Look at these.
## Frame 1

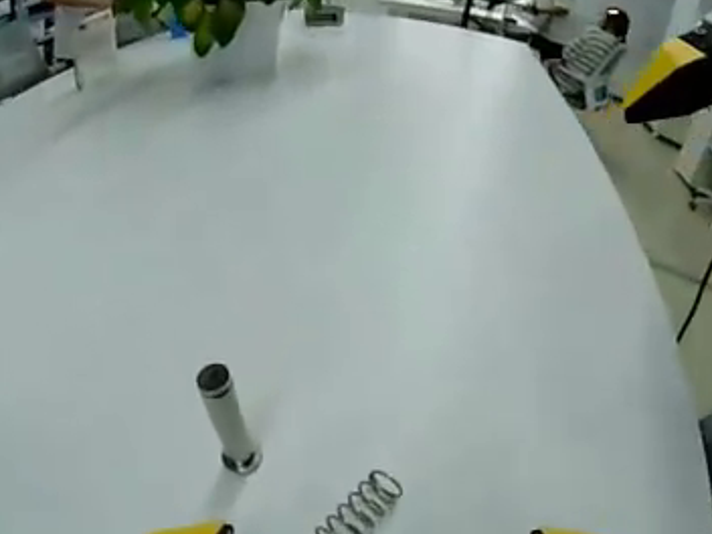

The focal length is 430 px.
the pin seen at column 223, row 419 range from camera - 13.2 cm.
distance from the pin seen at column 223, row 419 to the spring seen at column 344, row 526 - 6.2 cm.
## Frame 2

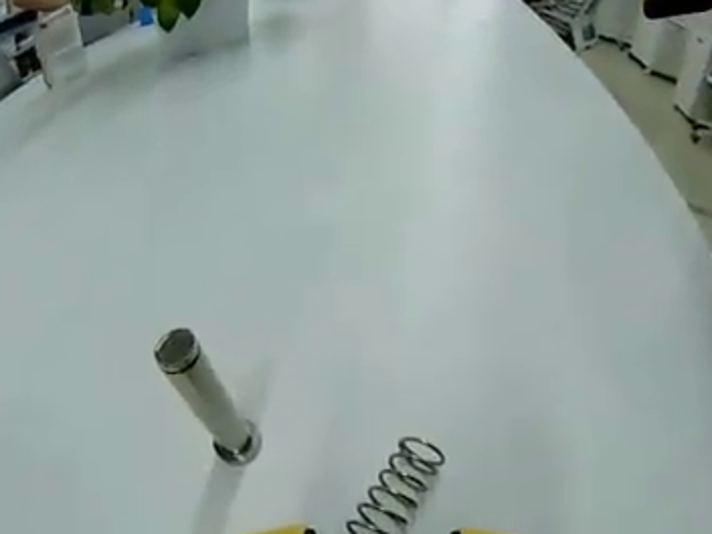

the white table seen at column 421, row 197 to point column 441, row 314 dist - 8.4 cm.
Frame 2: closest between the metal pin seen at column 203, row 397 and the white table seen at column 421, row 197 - The metal pin.
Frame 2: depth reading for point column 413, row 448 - 13.0 cm.
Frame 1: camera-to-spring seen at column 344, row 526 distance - 14.0 cm.
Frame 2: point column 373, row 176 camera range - 24.8 cm.
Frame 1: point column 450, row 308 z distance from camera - 23.7 cm.
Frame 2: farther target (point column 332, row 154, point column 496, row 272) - Point column 332, row 154.
